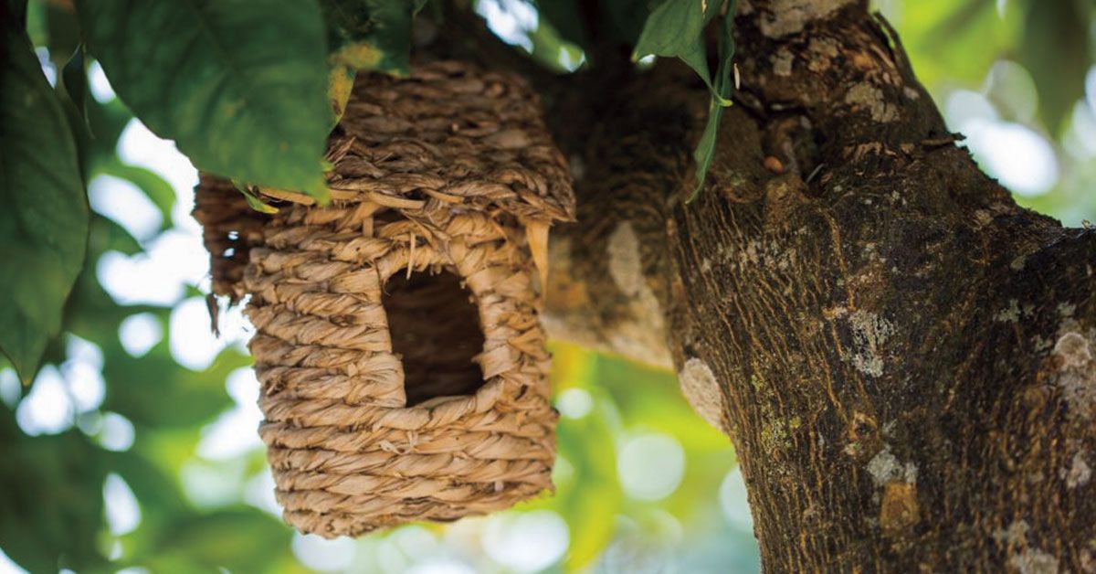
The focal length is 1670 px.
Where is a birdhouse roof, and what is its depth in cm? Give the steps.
Position in the image: (448, 145)
Edges: (336, 130), (564, 163)
Size in the image = √((564 − 336)² + (163 − 130)²) = 230 px
True size ≈ 8.9 cm
Distance from the camera = focal length × true size / size in the image = 1670 × 8.9 / 230 = 64.6 cm
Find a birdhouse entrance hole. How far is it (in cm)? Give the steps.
Position in the image: (434, 334)
Edges: (416, 272), (450, 395)
Size in the image = √((450 − 416)² + (395 − 272)²) = 128 px
True size ≈ 5.9 cm
Distance from the camera = focal length × true size / size in the image = 1670 × 5.9 / 128 = 77.0 cm
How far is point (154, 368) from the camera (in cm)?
85.9
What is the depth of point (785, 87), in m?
0.67
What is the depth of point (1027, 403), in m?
0.55
